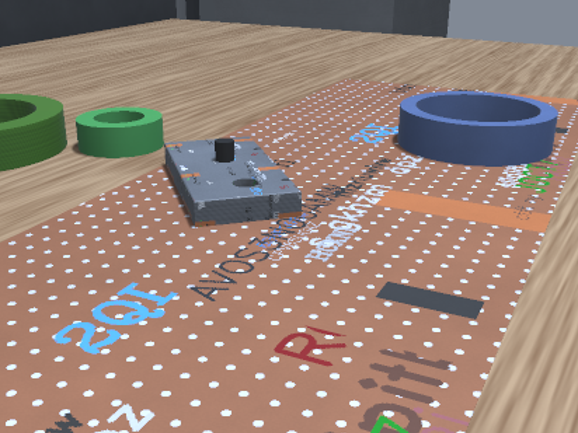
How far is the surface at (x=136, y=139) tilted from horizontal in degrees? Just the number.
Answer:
90
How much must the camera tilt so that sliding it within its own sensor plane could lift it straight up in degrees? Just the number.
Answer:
22
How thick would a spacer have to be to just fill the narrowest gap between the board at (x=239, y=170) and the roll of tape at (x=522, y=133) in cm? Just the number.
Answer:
10
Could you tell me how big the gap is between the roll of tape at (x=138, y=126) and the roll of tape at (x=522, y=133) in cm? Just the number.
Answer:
15
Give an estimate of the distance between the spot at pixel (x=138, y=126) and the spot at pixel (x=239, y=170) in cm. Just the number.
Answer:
9
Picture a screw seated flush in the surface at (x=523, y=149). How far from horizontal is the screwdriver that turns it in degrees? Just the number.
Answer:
0
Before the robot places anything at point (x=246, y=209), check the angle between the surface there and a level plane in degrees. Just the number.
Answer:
90
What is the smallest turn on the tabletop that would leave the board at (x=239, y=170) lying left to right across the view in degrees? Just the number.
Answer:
73
